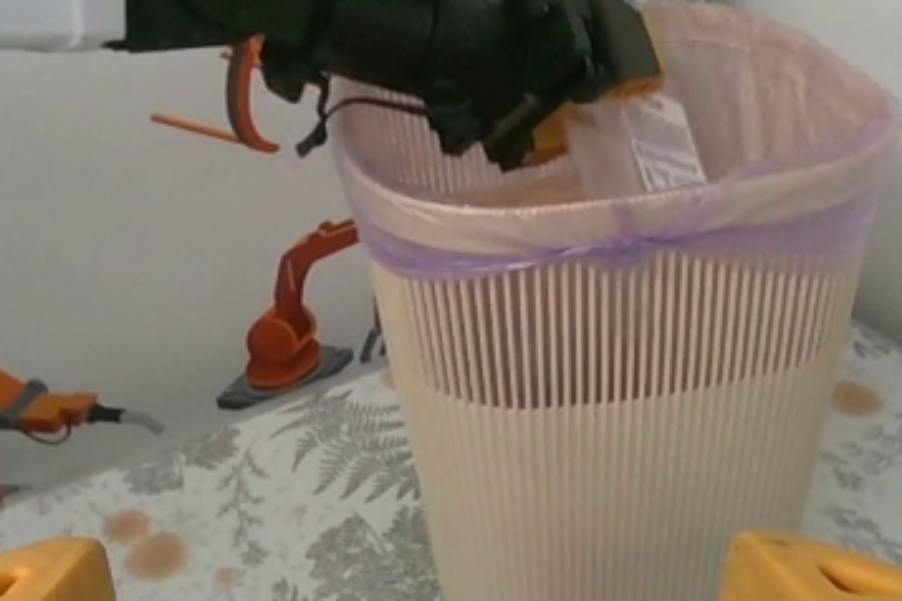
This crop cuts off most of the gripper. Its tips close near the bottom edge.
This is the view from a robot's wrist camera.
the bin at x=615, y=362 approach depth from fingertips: 30 centimetres
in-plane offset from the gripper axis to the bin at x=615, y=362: 9 centimetres to the right; 18 centimetres down
